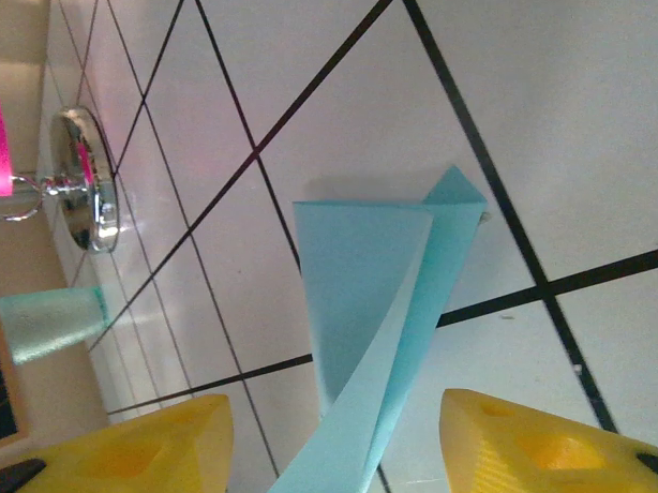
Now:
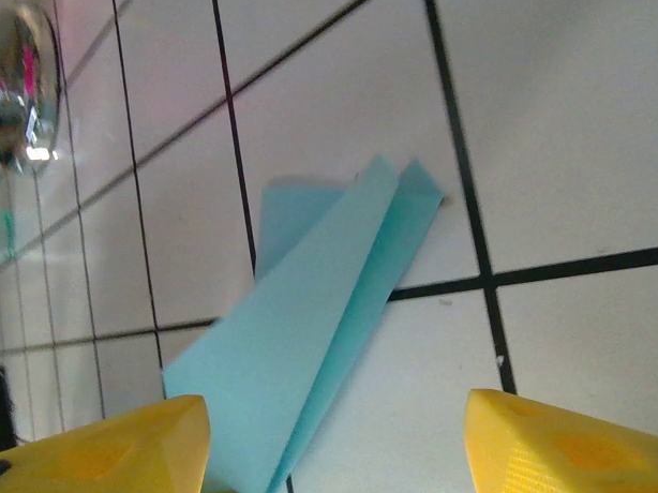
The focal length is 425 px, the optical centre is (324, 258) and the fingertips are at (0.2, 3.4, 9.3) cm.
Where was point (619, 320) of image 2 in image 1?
out of view
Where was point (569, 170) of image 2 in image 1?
[605, 167]
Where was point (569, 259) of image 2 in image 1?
[626, 257]
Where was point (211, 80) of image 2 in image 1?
[237, 140]
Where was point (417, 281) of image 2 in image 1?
[470, 300]
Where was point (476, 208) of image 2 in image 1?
[517, 220]
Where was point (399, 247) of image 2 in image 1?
[446, 267]
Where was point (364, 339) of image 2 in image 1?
[427, 358]
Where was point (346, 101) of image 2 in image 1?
[364, 132]
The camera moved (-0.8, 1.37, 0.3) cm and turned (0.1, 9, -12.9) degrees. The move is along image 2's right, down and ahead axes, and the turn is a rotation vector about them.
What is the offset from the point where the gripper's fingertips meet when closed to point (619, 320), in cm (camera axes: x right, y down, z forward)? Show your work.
Same point in image 1: out of view, so can't triangulate
Estimated depth ≈ 9.9 cm
Right of the camera ≈ 7.0 cm
Down from the camera ≈ 1.5 cm
From the fingertips = (right, down, depth) - fingertips = (7.0, 1.5, 9.9) - (0.2, 3.4, 9.3) = (6.8, -1.9, 0.6) cm
Is that point where the fingertips would close? no
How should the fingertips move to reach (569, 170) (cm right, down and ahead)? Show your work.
Same point in image 1: (605, 167)
Lens distortion: small
Corrected for the turn = (605, 167) rotated by (-0.1, -9, 12.9) degrees = (529, 228)
Disparity in y = 228 - 170 = 58 px
Pixels from centre = 228 - 258 = -30 px
Depth = (focal length · move down - pixels from centre · move ahead) / disparity = (425 · 1.37 - (-30) · 0.3) / 58 = (582.25 - (-9)) / 58 = 591.25 / 58 = 10.2 cm
Right of the camera = (x - centre x) · depth / focal length = (569 - 324) · 10.2 / 425 = 5.9 cm
Down from the camera = (y - centre y) · depth / focal length = (170 - 258) · 10.2 / 425 = -2.1 cm
From the fingertips = (right, down, depth) - fingertips = (5.9, -2.1, 10.2) - (0.2, 3.4, 9.3) = (5.7, -5.5, 0.9) cm
Is that point where the fingertips would close? no
